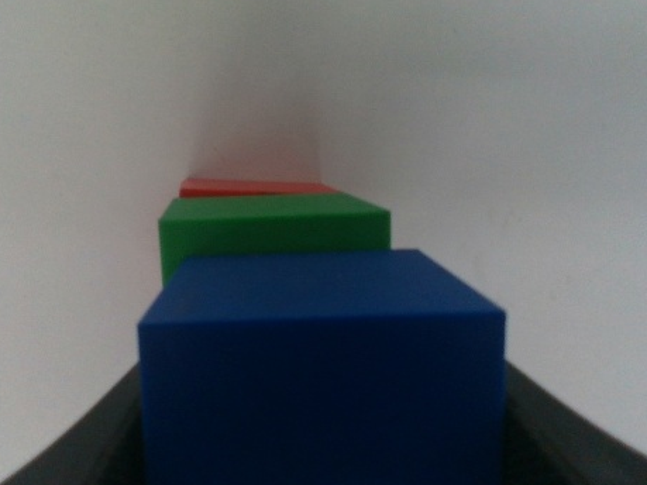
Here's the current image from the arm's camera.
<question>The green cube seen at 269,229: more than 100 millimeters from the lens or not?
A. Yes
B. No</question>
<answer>A</answer>
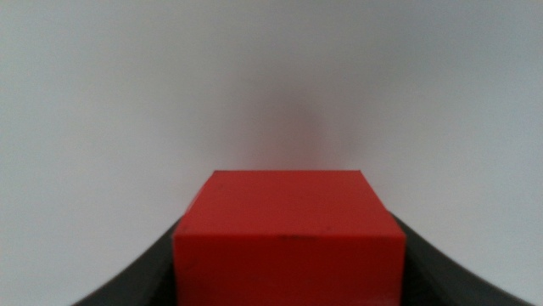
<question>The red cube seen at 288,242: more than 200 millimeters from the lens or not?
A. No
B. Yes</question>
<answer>A</answer>
